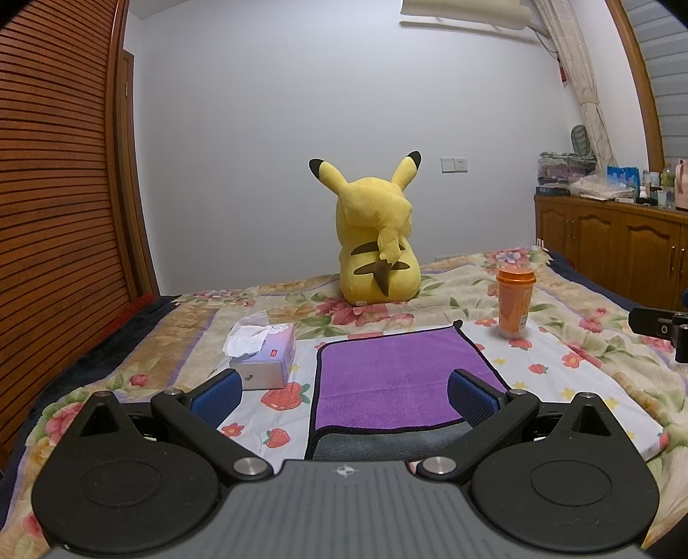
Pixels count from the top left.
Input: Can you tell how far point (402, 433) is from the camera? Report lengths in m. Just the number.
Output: 0.368
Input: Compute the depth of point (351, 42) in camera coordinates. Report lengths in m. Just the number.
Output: 1.497
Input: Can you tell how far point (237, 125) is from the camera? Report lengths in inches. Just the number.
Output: 64.0
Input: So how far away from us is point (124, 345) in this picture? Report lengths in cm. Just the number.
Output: 65.7
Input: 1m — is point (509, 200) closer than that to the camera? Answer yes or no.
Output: No.
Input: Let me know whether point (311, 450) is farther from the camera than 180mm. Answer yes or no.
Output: Yes.
